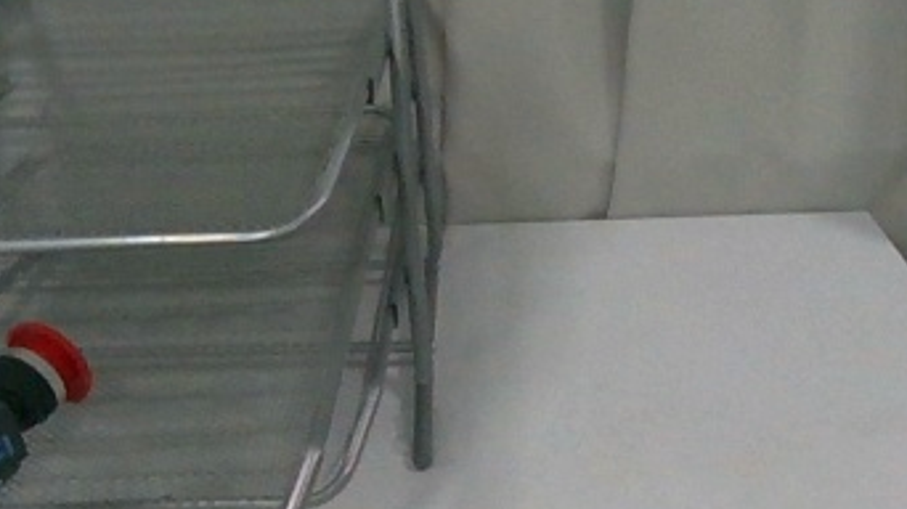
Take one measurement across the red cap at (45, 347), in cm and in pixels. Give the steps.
True span: about 3.6 cm
Opposite edges: (19, 324), (90, 389)
Span in pixels = sqrt((90 - 19)^2 + (389 - 324)^2) = 96 px
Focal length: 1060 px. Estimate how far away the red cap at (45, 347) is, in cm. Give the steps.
Depth = focal length * true span / span in pixels = 1060 * 3.6 / 96 = 39.8 cm
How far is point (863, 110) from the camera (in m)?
0.712
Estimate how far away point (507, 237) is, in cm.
74.1
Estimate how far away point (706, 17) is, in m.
0.673
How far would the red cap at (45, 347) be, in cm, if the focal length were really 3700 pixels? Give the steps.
Depth = focal length * true span / span in pixels = 3700 * 3.6 / 96 = 138.8 cm
